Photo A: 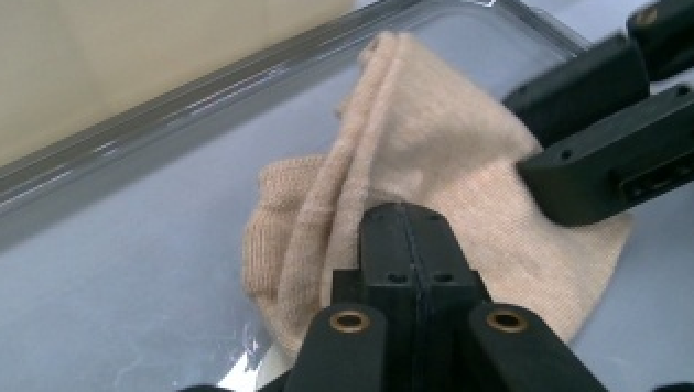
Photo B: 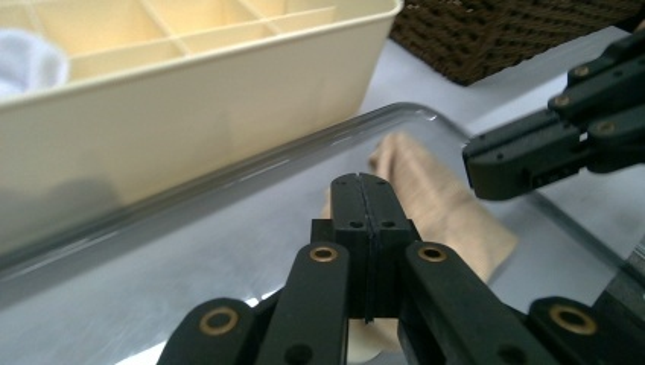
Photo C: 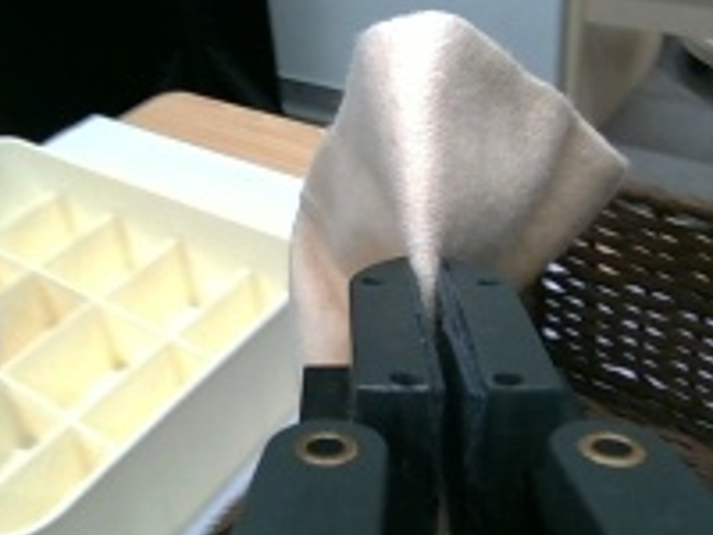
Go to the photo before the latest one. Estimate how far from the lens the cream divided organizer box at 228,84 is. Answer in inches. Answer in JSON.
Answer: {"value_in": 6}
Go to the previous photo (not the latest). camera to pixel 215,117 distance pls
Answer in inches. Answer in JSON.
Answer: {"value_in": 6}
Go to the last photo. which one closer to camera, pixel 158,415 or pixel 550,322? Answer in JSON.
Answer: {"value": "pixel 158,415"}
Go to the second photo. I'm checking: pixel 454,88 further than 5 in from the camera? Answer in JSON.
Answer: {"value": true}
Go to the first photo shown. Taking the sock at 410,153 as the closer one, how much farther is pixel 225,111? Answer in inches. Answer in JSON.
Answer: {"value_in": 2}
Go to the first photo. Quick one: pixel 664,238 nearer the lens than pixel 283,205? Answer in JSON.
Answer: {"value": false}
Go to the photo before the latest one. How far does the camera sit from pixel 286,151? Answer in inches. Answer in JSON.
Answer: {"value_in": 8}
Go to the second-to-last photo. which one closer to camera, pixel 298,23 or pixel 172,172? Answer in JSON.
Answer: {"value": "pixel 172,172"}
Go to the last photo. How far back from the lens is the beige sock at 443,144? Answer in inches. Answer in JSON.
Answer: {"value_in": 5}
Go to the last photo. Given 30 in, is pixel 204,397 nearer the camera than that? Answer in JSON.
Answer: {"value": true}
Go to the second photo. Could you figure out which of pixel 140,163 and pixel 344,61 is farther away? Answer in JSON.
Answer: {"value": "pixel 344,61"}
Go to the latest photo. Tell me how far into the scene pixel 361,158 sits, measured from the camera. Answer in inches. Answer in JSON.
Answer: {"value_in": 5}
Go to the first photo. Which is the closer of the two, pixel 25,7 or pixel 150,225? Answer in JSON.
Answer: {"value": "pixel 25,7"}
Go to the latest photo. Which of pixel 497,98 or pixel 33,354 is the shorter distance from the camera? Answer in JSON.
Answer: {"value": "pixel 497,98"}
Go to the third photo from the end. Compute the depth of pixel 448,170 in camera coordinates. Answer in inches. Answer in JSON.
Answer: {"value_in": 4}
